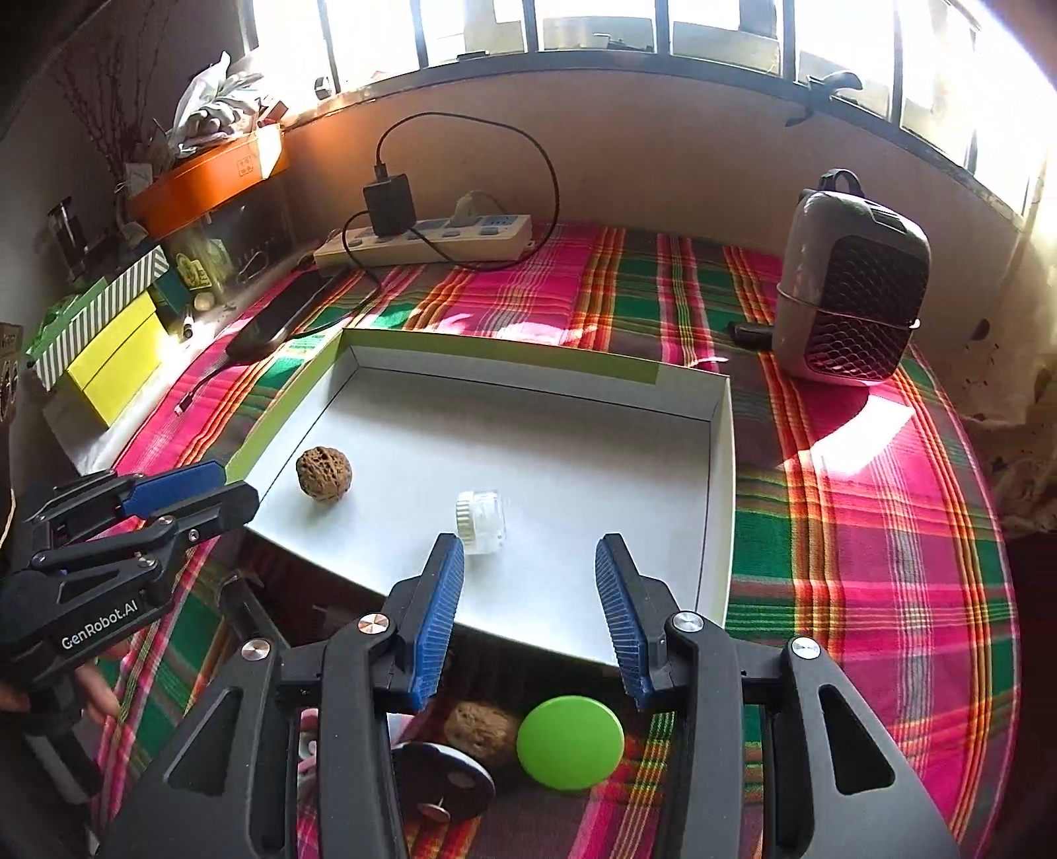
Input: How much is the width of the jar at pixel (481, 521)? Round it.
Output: Approx. 2 cm
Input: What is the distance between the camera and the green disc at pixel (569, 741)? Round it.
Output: Approx. 10 cm
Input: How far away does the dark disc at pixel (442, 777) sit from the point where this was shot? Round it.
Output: Approx. 10 cm
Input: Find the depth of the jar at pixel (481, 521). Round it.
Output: Approx. 16 cm
